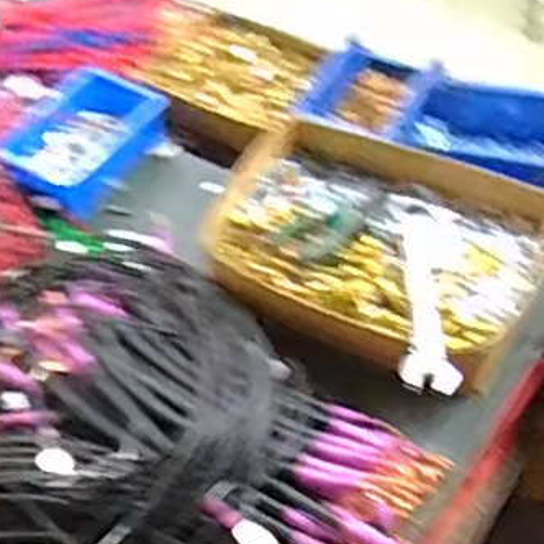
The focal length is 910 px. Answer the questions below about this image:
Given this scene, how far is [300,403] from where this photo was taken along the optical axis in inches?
27.51

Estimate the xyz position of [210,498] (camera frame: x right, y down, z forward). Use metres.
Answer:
(-0.043, 0.159, 0.628)

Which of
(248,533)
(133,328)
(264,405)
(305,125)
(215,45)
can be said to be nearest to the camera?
(248,533)

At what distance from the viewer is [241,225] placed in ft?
2.69

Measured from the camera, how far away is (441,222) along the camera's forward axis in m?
0.81

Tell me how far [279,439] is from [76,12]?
640mm

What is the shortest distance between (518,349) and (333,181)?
0.23m

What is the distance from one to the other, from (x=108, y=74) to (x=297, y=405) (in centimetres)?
44.6

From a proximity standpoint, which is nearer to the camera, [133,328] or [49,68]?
[133,328]

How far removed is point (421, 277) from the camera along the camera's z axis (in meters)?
0.77

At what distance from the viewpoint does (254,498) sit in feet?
2.08

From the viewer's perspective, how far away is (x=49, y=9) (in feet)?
3.61

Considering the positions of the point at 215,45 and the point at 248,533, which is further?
the point at 215,45

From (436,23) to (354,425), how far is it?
615 millimetres

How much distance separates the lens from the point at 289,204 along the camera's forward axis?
2.724 ft

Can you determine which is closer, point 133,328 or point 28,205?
point 133,328

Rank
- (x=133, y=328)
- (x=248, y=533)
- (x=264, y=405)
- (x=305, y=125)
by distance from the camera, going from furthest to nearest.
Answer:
(x=305, y=125), (x=133, y=328), (x=264, y=405), (x=248, y=533)

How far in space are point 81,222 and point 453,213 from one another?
0.35 m

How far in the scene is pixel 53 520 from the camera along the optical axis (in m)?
0.66

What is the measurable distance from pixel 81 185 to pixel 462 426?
42.8cm

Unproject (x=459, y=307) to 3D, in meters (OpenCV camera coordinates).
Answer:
(0.150, 0.029, 0.737)

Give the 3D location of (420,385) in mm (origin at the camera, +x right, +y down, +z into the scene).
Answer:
(107, 83, 660)

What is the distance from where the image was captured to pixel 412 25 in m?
1.14
